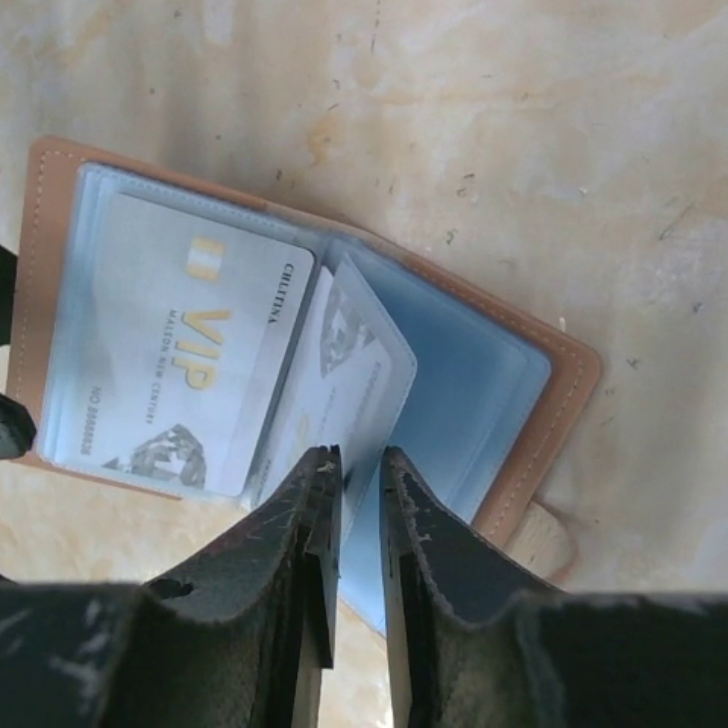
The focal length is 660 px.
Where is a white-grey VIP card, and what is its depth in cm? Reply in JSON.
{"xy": [187, 294], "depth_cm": 17.5}
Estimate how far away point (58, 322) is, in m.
0.18
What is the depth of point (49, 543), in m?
0.30
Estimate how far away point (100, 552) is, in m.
0.28
